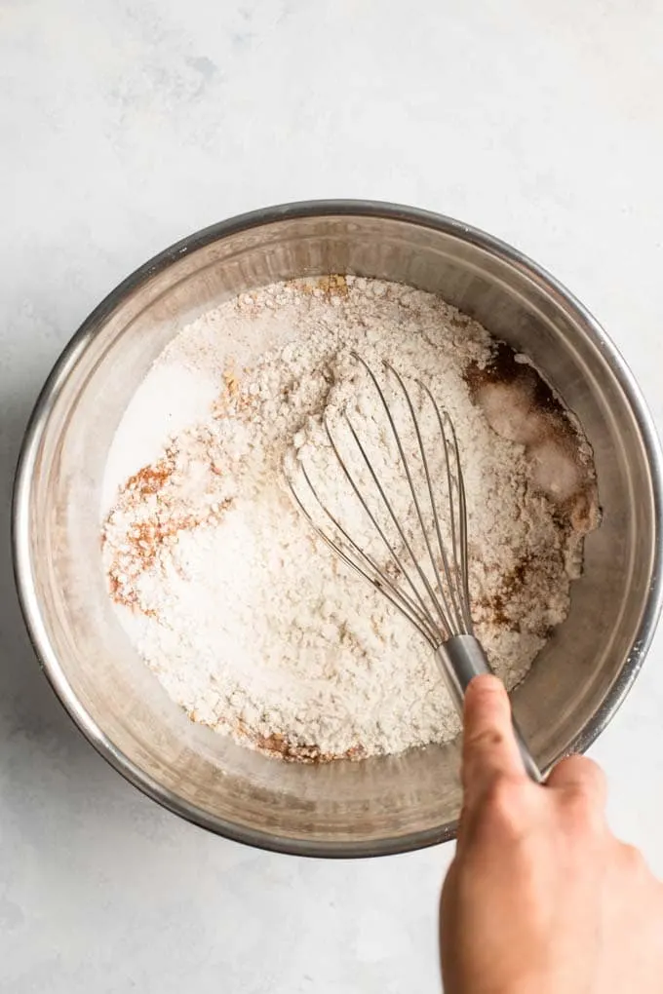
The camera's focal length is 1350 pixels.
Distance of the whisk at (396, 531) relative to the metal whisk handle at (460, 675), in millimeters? ~102mm
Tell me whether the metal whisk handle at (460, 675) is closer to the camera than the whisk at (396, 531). Yes
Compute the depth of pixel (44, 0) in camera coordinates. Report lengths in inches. 22.0in from the camera.
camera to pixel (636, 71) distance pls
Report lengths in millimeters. I'd say 560mm.
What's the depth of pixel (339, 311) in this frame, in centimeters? Roughly 54.4cm.
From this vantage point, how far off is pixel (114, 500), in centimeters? The depth is 53.6cm.
